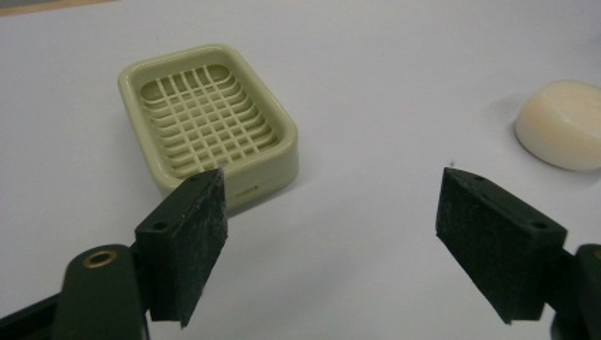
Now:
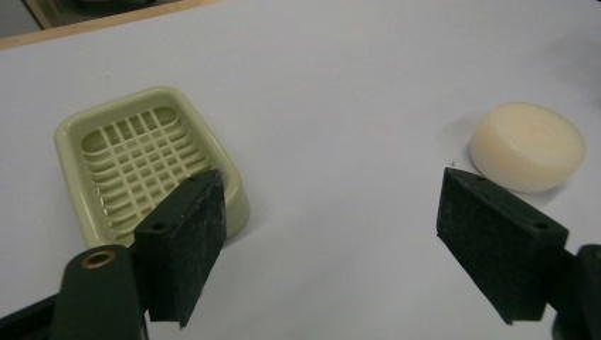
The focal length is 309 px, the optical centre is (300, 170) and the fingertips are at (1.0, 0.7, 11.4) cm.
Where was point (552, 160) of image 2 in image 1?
out of view
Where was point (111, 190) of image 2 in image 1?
[170, 136]
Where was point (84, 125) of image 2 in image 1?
[143, 75]
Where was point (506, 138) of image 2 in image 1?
[559, 114]
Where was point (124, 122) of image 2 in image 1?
[179, 76]
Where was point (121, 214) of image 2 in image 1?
[180, 156]
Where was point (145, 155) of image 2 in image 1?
[199, 107]
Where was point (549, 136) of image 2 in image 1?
out of view
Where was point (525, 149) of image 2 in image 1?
[578, 125]
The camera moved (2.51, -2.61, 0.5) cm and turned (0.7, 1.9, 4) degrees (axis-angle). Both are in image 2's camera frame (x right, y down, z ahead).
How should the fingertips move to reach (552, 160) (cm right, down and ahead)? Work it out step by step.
In image 1: out of view, so can't triangulate
Estimated depth ≈ 19.7 cm
Right of the camera = (x − centre x) × depth ÷ focal length = (552 − 300) × 19.7 ÷ 309 = 16.1 cm
Down from the camera = (y − centre y) × depth ÷ focal length = (160 − 170) × 19.7 ÷ 309 = -0.6 cm
Offset = (right, down, depth) − fingertips = (16.1, -0.6, 19.7) − (1.0, 0.7, 11.4) = (15.1, -1.3, 8.3) cm
Between the fingers? no
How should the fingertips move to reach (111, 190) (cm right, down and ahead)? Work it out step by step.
In image 1: (170, 136)
Lens distortion: small
Corrected for the turn = (170, 136) rotated by (-0.7, -1.9, -4) degrees = (156, 149)
Parallax in x = 156 − 111 = 45 px
Pixels from centre = 156 − 300 = -144 px
Depth = (focal length × move right − pixels from centre × move ahead) ÷ parallax = (309 × 2.51 − (-144) × 0.5) ÷ 45 = (775.59 − (-72)) ÷ 45 = 847.59 ÷ 45 = 18.8 cm
Right of the camera = (x − centre x) × depth ÷ focal length = (111 − 300) × 18.8 ÷ 309 = -11.5 cm
Down from the camera = (y − centre y) × depth ÷ focal length = (190 − 170) × 18.8 ÷ 309 = 1.2 cm
Offset = (right, down, depth) − fingertips = (-11.5, 1.2, 18.8) − (1.0, 0.7, 11.4) = (-12.5, 0.5, 7.4) cm
Between the fingers? no
